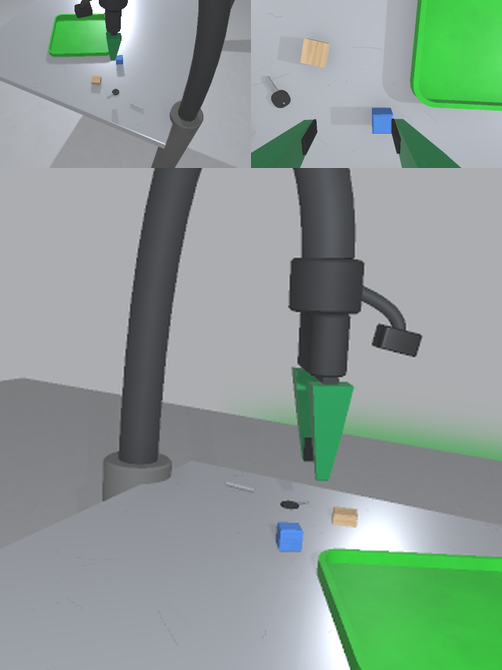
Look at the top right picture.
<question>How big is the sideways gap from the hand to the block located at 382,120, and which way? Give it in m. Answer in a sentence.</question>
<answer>Lining my fingers up with the block located at 382,120 takes a sideways move of 0.027 m right.</answer>
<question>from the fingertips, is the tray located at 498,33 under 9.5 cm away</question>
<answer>no</answer>
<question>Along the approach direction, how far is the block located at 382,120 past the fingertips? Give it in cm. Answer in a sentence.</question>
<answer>Along the tool axis, the block located at 382,120 sits beyond the tool tip by 5.1 cm.</answer>
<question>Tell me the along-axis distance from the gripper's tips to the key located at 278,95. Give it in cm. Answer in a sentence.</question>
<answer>The along-axis distance from the fingertips to the key located at 278,95 works out to 7.4 cm.</answer>
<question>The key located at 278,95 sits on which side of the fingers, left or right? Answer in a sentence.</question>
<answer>To line up with the key located at 278,95, the gripper must shift left.</answer>
